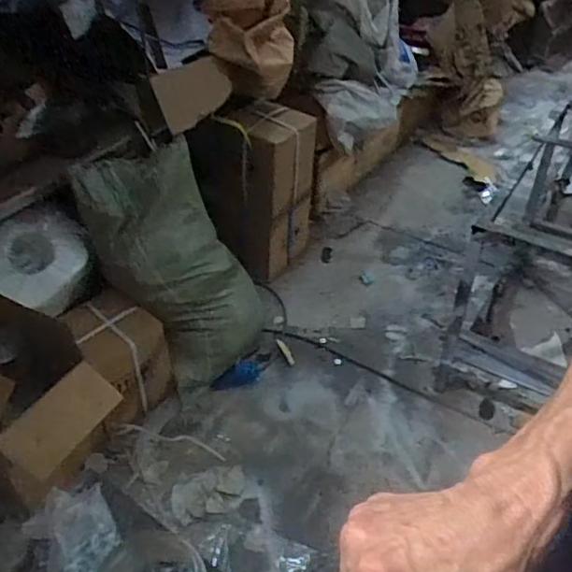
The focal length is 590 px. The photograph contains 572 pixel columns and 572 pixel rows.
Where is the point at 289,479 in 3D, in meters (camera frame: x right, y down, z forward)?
(0.009, 0.521, 1.590)

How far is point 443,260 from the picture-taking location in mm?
2261

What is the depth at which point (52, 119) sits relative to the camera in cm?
148.1

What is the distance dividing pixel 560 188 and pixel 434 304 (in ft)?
2.98

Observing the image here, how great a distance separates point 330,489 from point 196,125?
107.7 cm

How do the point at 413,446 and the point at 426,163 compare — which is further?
the point at 426,163

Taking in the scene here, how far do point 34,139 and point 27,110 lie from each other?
0.241 feet

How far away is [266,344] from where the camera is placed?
1925 mm

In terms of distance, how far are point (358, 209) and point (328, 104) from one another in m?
0.53

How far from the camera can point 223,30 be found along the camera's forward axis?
174.3 centimetres

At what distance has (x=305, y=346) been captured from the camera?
1.95 metres

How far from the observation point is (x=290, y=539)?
143.9 centimetres

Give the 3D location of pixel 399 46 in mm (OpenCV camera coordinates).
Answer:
(470, -992, 2439)

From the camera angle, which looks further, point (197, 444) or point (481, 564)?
point (197, 444)

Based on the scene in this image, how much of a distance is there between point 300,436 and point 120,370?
21.34 inches

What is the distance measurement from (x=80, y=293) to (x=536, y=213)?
1.85m

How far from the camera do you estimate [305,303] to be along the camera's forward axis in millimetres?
2103

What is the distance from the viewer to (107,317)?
5.284ft

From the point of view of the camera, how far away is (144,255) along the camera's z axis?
63.45 inches

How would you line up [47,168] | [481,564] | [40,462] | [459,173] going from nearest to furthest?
1. [481,564]
2. [40,462]
3. [47,168]
4. [459,173]

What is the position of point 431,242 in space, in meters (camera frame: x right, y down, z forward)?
(0.580, -0.174, 2.353)

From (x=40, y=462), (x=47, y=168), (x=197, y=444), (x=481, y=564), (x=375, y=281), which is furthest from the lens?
(x=375, y=281)

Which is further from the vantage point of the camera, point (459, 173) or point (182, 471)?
point (459, 173)
